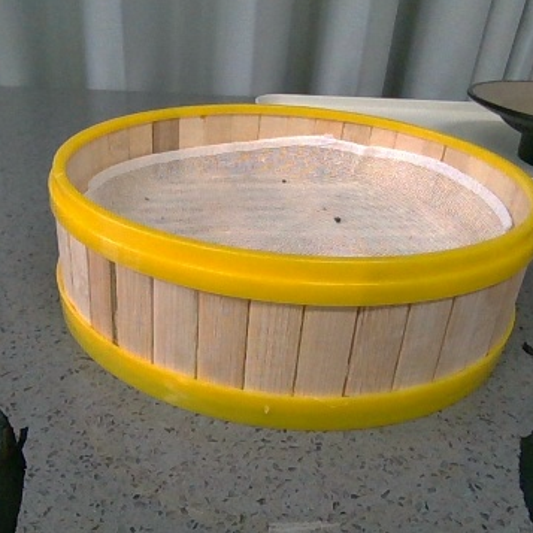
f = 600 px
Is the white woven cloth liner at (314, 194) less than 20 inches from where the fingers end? Yes.
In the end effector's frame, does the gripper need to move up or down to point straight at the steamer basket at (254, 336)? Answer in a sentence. In gripper coordinates, pointing straight at the steamer basket at (254, 336) requires the gripper to move down.
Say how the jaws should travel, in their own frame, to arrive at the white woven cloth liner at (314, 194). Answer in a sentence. It's 2.0 inches right, 1.4 inches down and 10.2 inches forward.
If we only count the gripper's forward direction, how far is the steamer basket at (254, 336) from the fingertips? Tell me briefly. Estimated 3.6 inches.
